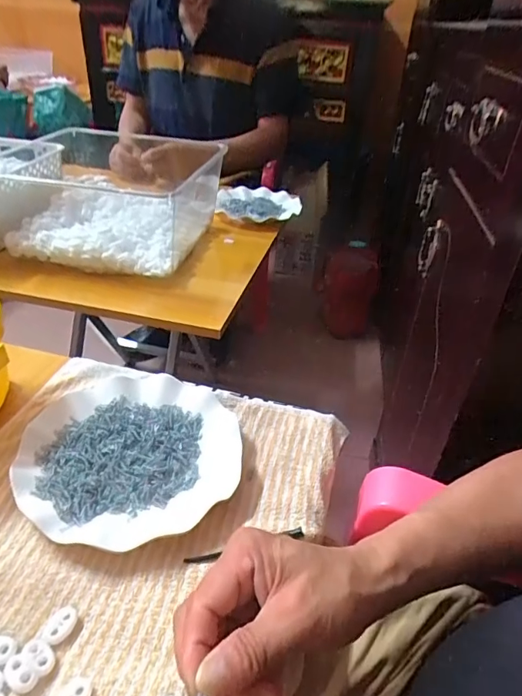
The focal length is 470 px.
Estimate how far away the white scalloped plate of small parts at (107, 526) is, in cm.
41.3
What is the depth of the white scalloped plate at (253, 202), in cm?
92.8
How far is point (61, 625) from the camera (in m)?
0.297
